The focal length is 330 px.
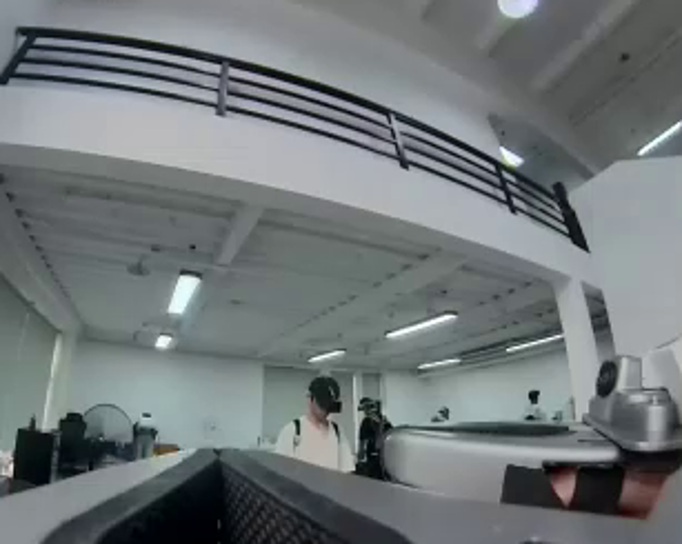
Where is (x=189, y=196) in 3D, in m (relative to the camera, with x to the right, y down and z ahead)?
(-1.024, -0.551, 2.152)

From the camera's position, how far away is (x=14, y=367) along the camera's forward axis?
246.9cm

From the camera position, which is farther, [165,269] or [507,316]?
[507,316]

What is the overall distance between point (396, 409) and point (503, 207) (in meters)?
4.33

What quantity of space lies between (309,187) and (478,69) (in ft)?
12.33

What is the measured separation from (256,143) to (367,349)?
498.6 centimetres

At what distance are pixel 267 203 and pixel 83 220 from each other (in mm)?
1680

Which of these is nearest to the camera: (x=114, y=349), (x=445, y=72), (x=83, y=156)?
(x=83, y=156)

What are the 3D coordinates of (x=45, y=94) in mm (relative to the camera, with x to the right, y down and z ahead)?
(-1563, -1082, 1271)

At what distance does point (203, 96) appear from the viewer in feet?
6.69

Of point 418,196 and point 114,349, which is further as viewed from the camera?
point 114,349

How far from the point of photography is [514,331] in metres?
6.10

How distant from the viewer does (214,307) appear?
4.15m

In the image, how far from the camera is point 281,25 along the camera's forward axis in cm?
297.0

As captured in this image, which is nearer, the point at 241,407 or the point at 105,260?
the point at 105,260

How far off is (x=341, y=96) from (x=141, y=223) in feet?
6.58

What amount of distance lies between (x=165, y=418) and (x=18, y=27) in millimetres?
5797

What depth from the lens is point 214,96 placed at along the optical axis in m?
2.09

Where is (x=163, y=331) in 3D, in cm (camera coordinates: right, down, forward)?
(-282.5, 99.7, 484.1)

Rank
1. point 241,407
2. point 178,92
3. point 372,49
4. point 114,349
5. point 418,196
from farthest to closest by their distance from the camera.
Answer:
1. point 241,407
2. point 114,349
3. point 372,49
4. point 418,196
5. point 178,92

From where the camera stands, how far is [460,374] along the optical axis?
700.6 centimetres

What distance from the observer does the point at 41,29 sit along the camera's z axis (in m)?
1.51

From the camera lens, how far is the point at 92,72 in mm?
1668
